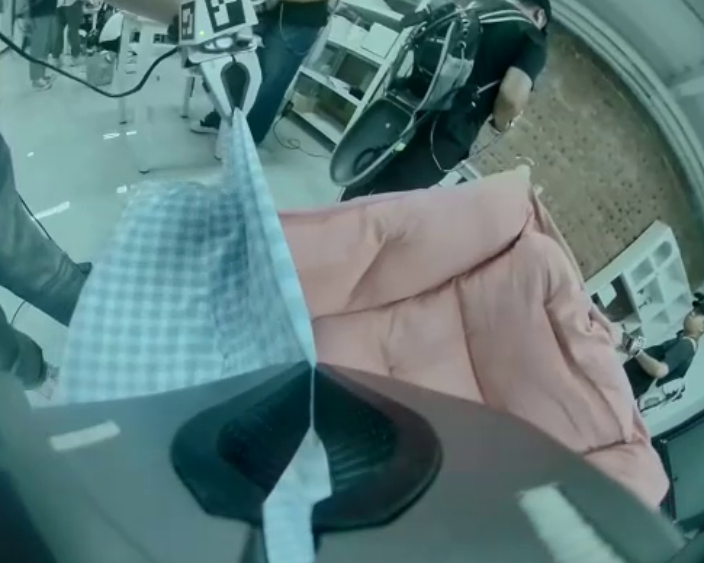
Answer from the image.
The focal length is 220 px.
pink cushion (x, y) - (488, 314)
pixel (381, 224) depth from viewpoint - 369 millimetres
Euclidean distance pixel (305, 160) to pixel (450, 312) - 1820 millimetres
